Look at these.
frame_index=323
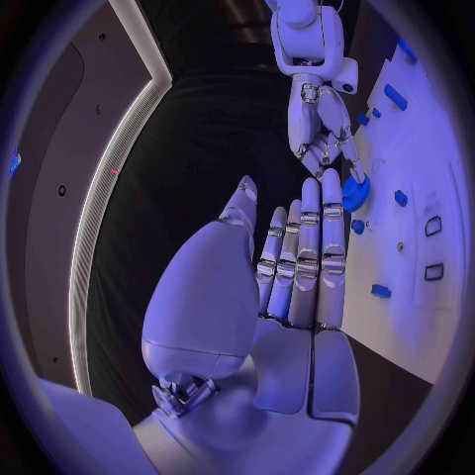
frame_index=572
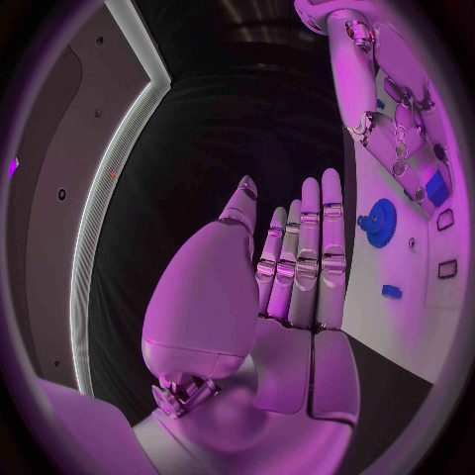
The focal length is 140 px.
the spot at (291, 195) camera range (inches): 22.6
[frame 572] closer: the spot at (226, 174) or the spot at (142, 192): spot at (226, 174)
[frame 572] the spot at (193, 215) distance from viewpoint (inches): 26.3
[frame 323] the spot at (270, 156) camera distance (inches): 25.5
